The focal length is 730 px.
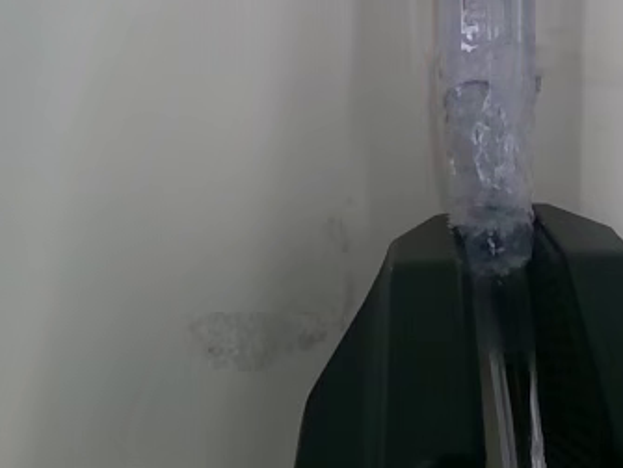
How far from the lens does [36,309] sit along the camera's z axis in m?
0.109

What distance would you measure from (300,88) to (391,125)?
0.048 feet

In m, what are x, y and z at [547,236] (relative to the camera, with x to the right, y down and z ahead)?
(0.027, 0.000, 0.082)

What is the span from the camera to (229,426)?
10.2 cm

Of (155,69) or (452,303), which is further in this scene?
(155,69)

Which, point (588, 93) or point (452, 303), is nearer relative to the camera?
point (452, 303)

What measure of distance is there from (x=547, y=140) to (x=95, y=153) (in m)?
0.065

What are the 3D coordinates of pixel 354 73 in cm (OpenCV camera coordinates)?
(0.6, -2.4, 10.6)

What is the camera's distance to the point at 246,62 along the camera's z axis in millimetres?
109

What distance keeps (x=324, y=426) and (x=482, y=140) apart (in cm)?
4.0

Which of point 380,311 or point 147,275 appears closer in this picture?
point 380,311

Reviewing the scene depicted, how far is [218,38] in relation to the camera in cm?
11.0

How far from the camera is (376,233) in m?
0.102

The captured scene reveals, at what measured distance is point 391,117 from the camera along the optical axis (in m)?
0.104

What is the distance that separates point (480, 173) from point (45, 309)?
0.064 meters

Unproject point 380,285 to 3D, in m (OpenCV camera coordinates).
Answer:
(0.007, 0.005, 0.076)

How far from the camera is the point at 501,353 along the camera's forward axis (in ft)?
0.285

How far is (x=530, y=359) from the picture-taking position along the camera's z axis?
0.279 ft

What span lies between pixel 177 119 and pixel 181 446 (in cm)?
4.5

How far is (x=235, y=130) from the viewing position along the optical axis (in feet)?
0.353
